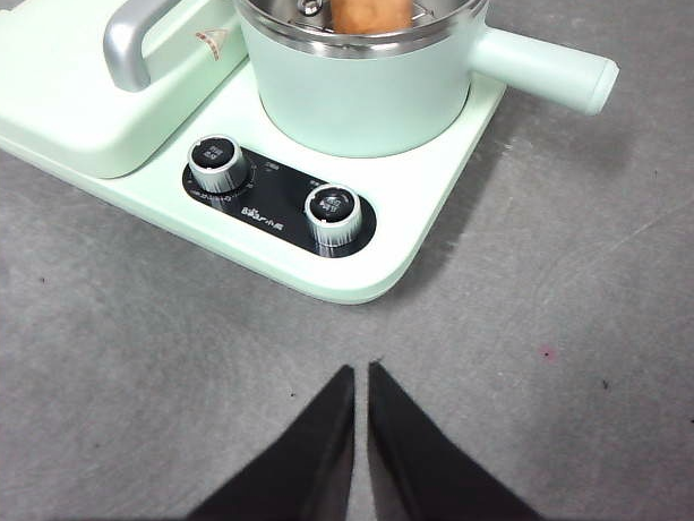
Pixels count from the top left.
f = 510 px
Now determine: the spot at (33, 35) or the orange-brown potato at (373, 8), which is farther from the camera?
The spot at (33, 35).
Need depth of the spot at (357, 265) from the camera. Roughly is fine.
Close to 0.30 meters.
How far is the spot at (613, 390) from where the picture was taken? Roughly is fine.
Looks like 0.31 meters.
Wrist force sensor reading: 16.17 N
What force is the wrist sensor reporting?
16.17 N
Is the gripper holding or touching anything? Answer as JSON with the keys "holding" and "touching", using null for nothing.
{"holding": null, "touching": null}
Tell me: the spot at (481, 156) or the point at (360, 96), which is nearer the camera?
The point at (360, 96), I think.
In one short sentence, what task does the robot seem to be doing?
It seems to be doing a cooking task, perhaps putting food in the pot or taking it out.
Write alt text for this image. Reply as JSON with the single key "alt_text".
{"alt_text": "A pale green electric cooker with a pot and two control knobs on a grey surface, with dark gripper fingers in the foreground"}
